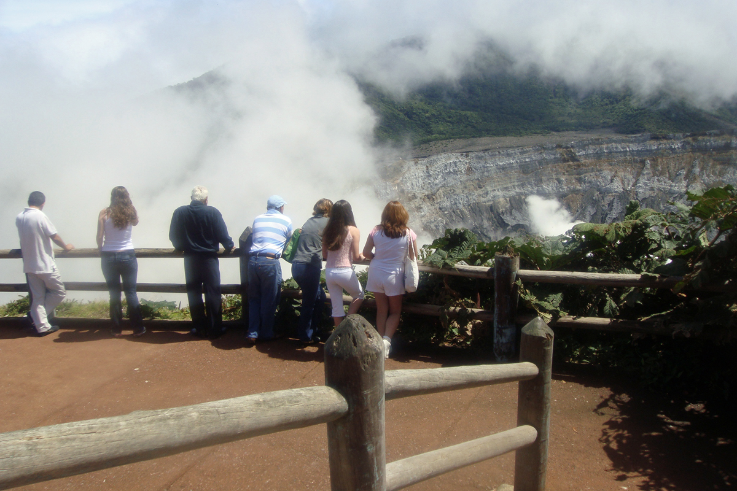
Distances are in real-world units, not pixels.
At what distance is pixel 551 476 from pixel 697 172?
209 ft

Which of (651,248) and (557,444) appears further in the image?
(651,248)

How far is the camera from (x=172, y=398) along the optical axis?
4.37m

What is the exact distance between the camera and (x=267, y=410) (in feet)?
5.07

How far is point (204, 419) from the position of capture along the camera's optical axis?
1425 mm

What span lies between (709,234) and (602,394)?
1.77 m

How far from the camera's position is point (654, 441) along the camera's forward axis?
376 centimetres

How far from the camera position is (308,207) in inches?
2724

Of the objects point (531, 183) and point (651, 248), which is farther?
point (531, 183)

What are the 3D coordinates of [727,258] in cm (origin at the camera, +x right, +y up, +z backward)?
(277, -10, -389)

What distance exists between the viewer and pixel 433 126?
6731cm

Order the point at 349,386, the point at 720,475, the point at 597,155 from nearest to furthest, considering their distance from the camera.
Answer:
the point at 349,386, the point at 720,475, the point at 597,155

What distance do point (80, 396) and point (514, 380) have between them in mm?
3783

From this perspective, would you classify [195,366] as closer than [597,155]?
Yes

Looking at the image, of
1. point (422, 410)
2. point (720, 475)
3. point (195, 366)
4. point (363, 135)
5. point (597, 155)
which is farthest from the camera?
point (363, 135)

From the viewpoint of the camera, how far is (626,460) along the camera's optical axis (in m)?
3.57

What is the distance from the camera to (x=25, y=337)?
599cm

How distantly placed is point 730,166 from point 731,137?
12.4 feet

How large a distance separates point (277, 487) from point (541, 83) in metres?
77.1

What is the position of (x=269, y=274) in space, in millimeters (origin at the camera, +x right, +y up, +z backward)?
(-1083, -314, -5551)

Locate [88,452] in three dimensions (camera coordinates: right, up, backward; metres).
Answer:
(-0.68, -0.50, -1.22)

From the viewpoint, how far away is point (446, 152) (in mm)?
60719

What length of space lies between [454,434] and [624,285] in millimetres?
2104
